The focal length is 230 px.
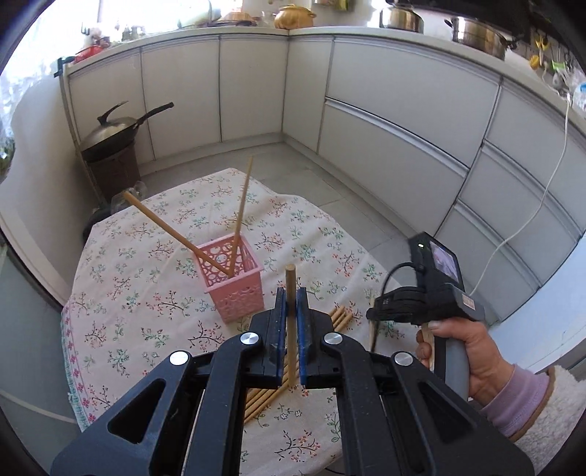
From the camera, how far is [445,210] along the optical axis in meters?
0.637

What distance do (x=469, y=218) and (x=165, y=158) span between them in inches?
56.67

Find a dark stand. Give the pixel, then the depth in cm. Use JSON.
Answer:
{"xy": [116, 173], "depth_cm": 71.9}

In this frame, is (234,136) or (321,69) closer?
(321,69)

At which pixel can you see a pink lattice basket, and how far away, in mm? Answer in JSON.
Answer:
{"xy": [234, 280], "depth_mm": 254}

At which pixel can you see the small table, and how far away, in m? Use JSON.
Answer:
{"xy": [147, 293], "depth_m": 0.327}

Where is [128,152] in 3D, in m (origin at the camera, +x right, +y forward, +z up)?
(-0.708, 0.730, 0.373)

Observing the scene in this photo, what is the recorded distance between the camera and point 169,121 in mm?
938

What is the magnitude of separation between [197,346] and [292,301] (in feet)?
0.825

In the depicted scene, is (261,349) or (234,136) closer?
(261,349)

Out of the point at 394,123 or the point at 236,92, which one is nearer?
the point at 394,123

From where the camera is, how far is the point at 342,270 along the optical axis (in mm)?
404

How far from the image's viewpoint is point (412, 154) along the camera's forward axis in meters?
0.677

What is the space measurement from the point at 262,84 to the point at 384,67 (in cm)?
73.9

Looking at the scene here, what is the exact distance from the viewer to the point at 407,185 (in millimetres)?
747

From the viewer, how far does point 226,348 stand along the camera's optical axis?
7.2 centimetres

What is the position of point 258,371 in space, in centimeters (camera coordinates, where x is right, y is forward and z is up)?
(-1.2, 6.6, -4.4)

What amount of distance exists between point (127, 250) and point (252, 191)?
0.326 meters

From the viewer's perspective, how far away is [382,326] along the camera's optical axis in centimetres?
32.6

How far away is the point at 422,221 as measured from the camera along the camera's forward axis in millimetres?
743
